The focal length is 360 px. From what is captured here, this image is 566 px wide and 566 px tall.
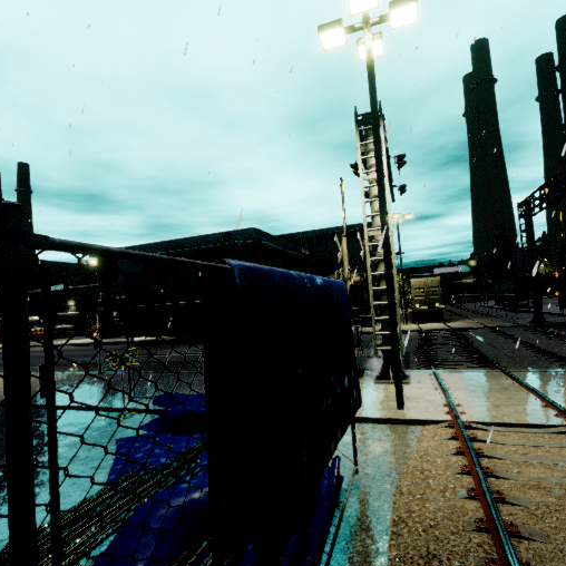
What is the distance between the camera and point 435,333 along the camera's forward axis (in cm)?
2503

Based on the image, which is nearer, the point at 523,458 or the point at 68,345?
the point at 523,458

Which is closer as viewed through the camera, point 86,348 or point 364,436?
point 364,436

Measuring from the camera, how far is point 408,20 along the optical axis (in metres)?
9.14

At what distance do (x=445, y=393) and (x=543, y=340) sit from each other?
1323 centimetres

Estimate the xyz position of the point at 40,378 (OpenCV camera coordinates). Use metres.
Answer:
(-0.68, 0.27, 0.99)

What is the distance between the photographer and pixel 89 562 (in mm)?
4222

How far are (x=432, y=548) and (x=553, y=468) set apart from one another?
2.96 m

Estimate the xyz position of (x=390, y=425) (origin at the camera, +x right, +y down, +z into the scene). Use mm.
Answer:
(2427, 3220, 8054)

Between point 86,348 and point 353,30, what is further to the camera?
point 86,348

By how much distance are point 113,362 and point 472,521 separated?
895 centimetres

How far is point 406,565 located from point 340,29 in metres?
11.0

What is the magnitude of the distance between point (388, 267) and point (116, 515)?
7227 mm

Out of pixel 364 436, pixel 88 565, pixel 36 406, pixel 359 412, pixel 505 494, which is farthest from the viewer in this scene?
pixel 36 406

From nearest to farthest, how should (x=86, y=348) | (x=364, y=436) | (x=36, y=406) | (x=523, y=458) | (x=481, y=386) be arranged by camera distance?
1. (x=523, y=458)
2. (x=364, y=436)
3. (x=481, y=386)
4. (x=36, y=406)
5. (x=86, y=348)

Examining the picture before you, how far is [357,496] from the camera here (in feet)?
17.2

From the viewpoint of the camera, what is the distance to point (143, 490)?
17.6ft

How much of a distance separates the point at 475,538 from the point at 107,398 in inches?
449

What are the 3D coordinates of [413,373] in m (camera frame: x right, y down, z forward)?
(4.54, 3.17, 12.40)

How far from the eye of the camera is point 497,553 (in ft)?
12.0

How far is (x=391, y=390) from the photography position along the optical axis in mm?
10422

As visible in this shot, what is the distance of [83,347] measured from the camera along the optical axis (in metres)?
36.7

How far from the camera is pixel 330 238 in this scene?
65023 mm
